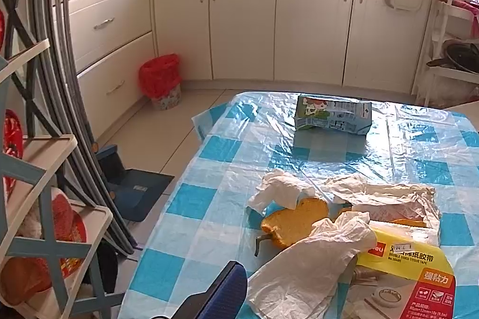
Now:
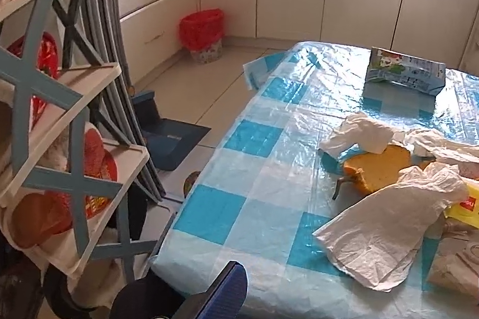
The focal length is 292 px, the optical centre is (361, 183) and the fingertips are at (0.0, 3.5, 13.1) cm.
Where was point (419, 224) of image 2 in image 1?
[329, 273]
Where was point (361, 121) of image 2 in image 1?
[274, 181]
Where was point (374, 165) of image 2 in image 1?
[292, 220]
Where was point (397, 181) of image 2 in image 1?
[309, 235]
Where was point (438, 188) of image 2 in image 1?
[345, 239]
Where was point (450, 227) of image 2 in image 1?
[359, 275]
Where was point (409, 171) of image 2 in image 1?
[321, 224]
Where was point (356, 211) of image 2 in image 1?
[272, 266]
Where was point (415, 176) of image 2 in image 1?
[326, 228]
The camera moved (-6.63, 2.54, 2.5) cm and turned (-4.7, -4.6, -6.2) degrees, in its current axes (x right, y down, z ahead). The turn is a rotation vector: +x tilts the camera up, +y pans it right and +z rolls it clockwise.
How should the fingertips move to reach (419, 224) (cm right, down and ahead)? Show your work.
Same point in image 1: (329, 273)
Lens distortion: small
With the camera's turn undone = (329, 273) rotated by (4.7, 4.6, 6.2) degrees = (345, 244)
Shift in x = 345 - 419 = -74 px
Pixels from centre = 345 - 361 = -16 px
Depth = (focal length * move right - pixels from centre * move ahead) / shift = (292 * (-6.63) - (-16) * 2.5) / (-74) = (-1935.96 - (-40)) / (-74) = -1895.96 / (-74) = 25.6 cm
Right of the camera = (x - centre x) * depth / focal length = (419 - 361) * 25.6 / 292 = 5.1 cm
Down from the camera = (y - centre y) * depth / focal length = (224 - 183) * 25.6 / 292 = 3.6 cm
Offset = (right, down, depth) - fingertips = (5.1, 3.6, 25.6) - (0.0, 3.5, 13.1) = (5.1, 0.1, 12.5) cm
Between the fingers? no
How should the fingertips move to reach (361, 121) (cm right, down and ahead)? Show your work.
Same point in image 1: (274, 181)
Lens distortion: small
With the camera's turn undone = (274, 181) rotated by (4.7, 4.6, 6.2) degrees = (301, 149)
Shift in x = 301 - 361 = -60 px
Pixels from centre = 301 - 361 = -60 px
Depth = (focal length * move right - pixels from centre * move ahead) / shift = (292 * (-6.63) - (-60) * 2.5) / (-60) = (-1935.96 - (-150)) / (-60) = -1785.96 / (-60) = 29.8 cm
Right of the camera = (x - centre x) * depth / focal length = (361 - 361) * 29.8 / 292 = 0.0 cm
Down from the camera = (y - centre y) * depth / focal length = (121 - 183) * 29.8 / 292 = -6.3 cm
Offset = (right, down, depth) - fingertips = (0.0, -6.3, 29.8) - (0.0, 3.5, 13.1) = (0.0, -9.8, 16.7) cm
Between the fingers? no
